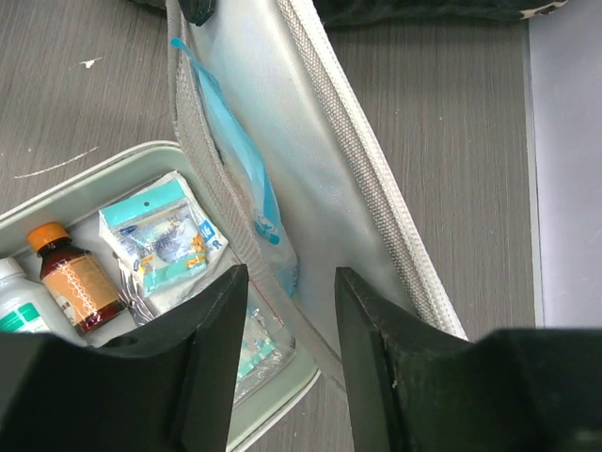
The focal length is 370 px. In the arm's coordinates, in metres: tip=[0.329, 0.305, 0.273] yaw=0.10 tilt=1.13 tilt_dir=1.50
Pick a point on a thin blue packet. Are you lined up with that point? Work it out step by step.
Thin blue packet: pixel (243, 159)
Going straight down, the gripper lands at: (210, 300)
Error right in the picture ~ -0.021 m, ignoring height (the point only appears right of the landing spot because of the viewpoint)
Error up in the picture ~ 0.047 m
Picture right, in the arm's axes = (cos(yaw), sin(yaw)) = (cos(0.10), sin(0.10)) = (0.995, 0.100)
Picture up, in the arm's axes = (-sin(yaw), cos(yaw)) = (-0.100, 0.995)
Move = error right * picture right + error up * picture up = -0.021 * (0.995, 0.100) + 0.047 * (-0.100, 0.995) = (-0.026, 0.045) m
Goal = tip + move = (0.329, 0.305) + (-0.026, 0.045) = (0.303, 0.350) m
Length of the move = sqrt((-0.026)**2 + 0.045**2) = 0.052 m
Lined up (within 0.02 m)? 0.052 >= 0.02, so no
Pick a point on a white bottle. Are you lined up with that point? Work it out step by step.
White bottle: pixel (30, 310)
Going straight down, the gripper lands at: (210, 300)
Error right in the picture ~ -0.149 m
Error up in the picture ~ -0.012 m
Picture right, in the arm's axes = (cos(yaw), sin(yaw)) = (cos(0.10), sin(0.10)) = (0.995, 0.100)
Picture up, in the arm's axes = (-sin(yaw), cos(yaw)) = (-0.100, 0.995)
Move = error right * picture right + error up * picture up = -0.149 * (0.995, 0.100) + (-0.012) * (-0.100, 0.995) = (-0.147, -0.027) m
Goal = tip + move = (0.329, 0.305) + (-0.147, -0.027) = (0.182, 0.278) m
Length of the move = sqrt((-0.147)**2 + (-0.027)**2) = 0.149 m
Lined up (within 0.02 m)? 0.149 >= 0.02, so no
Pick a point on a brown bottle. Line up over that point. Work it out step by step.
Brown bottle: pixel (85, 292)
Going straight down, the gripper lands at: (210, 300)
Error right in the picture ~ -0.111 m
Error up in the picture ~ 0.003 m
Picture right, in the arm's axes = (cos(yaw), sin(yaw)) = (cos(0.10), sin(0.10)) = (0.995, 0.100)
Picture up, in the arm's axes = (-sin(yaw), cos(yaw)) = (-0.100, 0.995)
Move = error right * picture right + error up * picture up = -0.111 * (0.995, 0.100) + 0.003 * (-0.100, 0.995) = (-0.111, -0.008) m
Goal = tip + move = (0.329, 0.305) + (-0.111, -0.008) = (0.218, 0.297) m
Length of the move = sqrt((-0.111)**2 + (-0.008)**2) = 0.111 m
Lined up already (within 0.02 m)? 0.111 >= 0.02, so no
